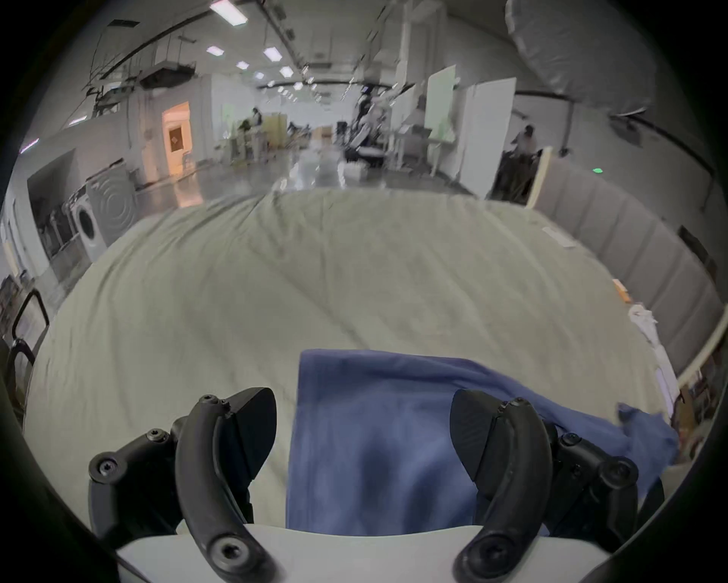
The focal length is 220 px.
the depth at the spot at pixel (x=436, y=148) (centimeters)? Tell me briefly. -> Close to 334.1 cm.
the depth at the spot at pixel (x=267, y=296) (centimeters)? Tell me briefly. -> The camera is 28.0 cm from the spot at pixel (x=267, y=296).
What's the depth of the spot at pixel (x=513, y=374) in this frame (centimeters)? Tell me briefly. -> Looks like 20.6 cm.
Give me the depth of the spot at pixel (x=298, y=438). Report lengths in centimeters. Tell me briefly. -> It's about 15.0 cm away.
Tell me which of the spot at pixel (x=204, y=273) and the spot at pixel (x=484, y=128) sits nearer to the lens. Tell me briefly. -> I'd say the spot at pixel (x=204, y=273).
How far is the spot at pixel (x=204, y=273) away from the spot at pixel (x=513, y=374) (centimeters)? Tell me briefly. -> 48.7 cm
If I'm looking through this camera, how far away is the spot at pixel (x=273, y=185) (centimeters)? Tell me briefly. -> That's 237.5 cm.
